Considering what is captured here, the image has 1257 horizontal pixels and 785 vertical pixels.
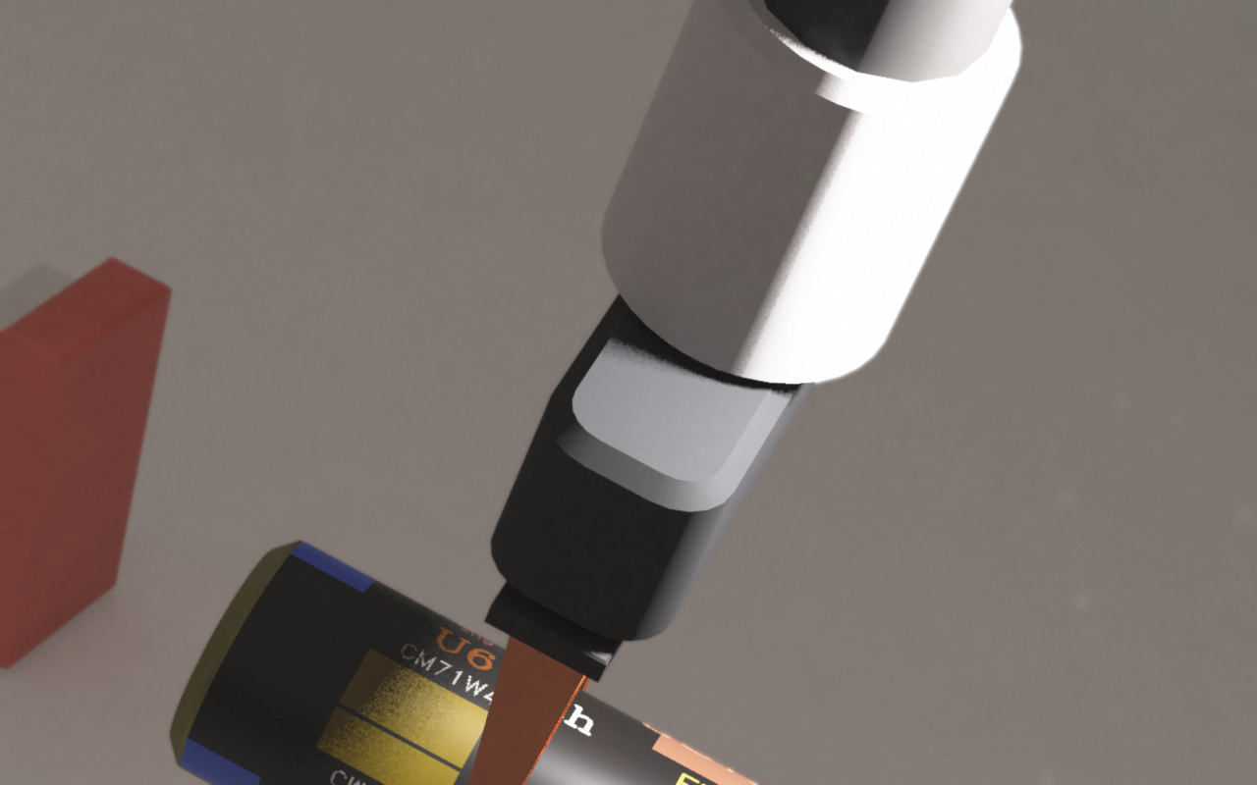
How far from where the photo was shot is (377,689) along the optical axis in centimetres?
88.3

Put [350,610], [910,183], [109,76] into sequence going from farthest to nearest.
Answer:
[109,76], [350,610], [910,183]

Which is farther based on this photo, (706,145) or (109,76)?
(109,76)

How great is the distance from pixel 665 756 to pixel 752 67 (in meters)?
0.201

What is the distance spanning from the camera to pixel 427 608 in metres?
0.906

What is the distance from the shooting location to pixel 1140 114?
10.171ft

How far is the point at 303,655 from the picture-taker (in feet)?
2.899

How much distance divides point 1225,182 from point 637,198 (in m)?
2.315

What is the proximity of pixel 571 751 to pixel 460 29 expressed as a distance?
213.4 centimetres

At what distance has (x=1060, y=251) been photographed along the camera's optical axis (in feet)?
9.598

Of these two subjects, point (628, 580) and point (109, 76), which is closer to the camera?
point (628, 580)

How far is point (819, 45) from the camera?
2.409ft

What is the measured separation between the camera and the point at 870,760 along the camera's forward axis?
244.1cm

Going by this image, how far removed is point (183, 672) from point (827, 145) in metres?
1.669

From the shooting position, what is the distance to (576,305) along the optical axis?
2.748 m

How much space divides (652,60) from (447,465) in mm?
525

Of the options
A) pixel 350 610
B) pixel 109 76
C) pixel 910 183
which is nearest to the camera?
pixel 910 183

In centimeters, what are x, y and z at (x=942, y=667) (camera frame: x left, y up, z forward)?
(-18.0, -15.8, 252.5)

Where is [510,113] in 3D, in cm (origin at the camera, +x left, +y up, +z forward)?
(7.8, 18.5, 291.7)

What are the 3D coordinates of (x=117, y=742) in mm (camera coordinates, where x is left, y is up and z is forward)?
(269, -184, 2316)

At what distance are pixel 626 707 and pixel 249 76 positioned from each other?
2.103ft

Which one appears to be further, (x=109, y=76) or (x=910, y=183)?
(x=109, y=76)

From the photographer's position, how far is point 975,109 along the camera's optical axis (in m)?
0.742
